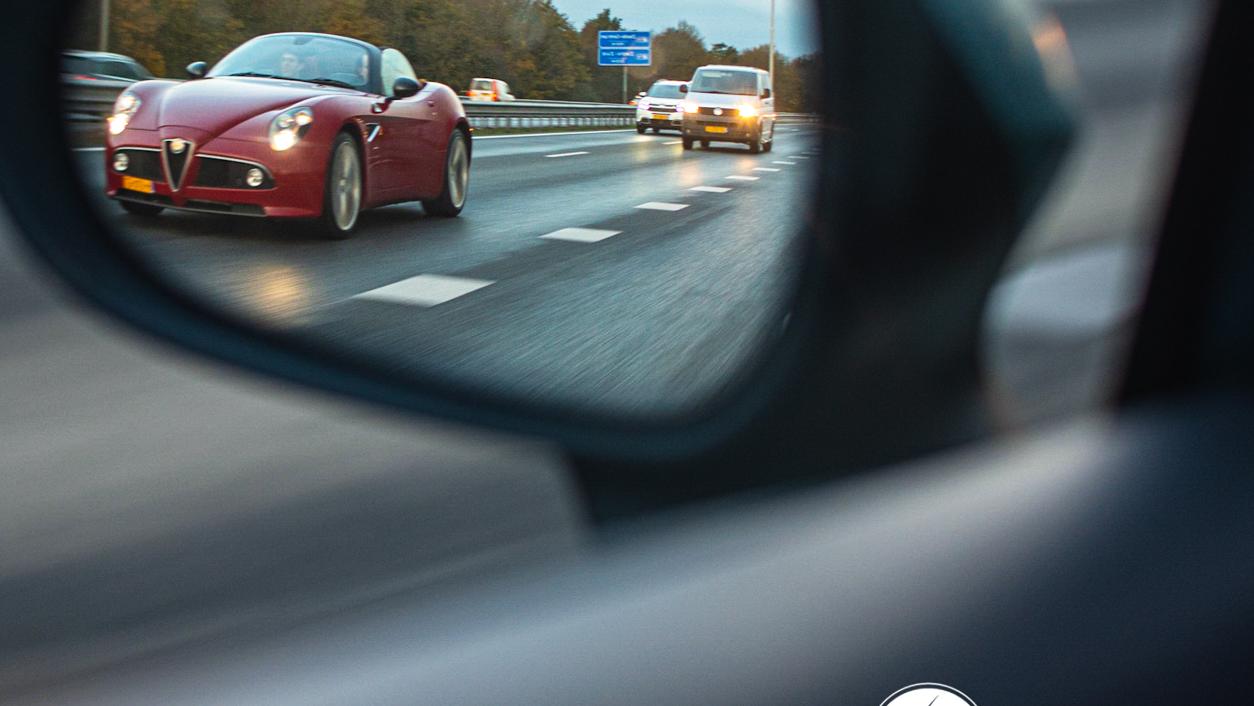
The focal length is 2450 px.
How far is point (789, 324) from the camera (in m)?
0.544
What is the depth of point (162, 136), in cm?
54.1
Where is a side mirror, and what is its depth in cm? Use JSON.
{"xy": [564, 153], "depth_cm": 51.4}
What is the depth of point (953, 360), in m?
0.561
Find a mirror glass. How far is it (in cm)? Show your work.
Pixel: (471, 84)
Endpoints: (68, 51), (812, 116)
Apparent size = sqrt((812 - 68)^2 + (116 - 51)^2) = 747 px
Real size: about 16.1 cm
Depth = focal length * real size / apparent size = 2450 * 16.1 / 747 = 52.8 cm
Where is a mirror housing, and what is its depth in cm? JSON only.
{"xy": [866, 199], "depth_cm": 52.7}
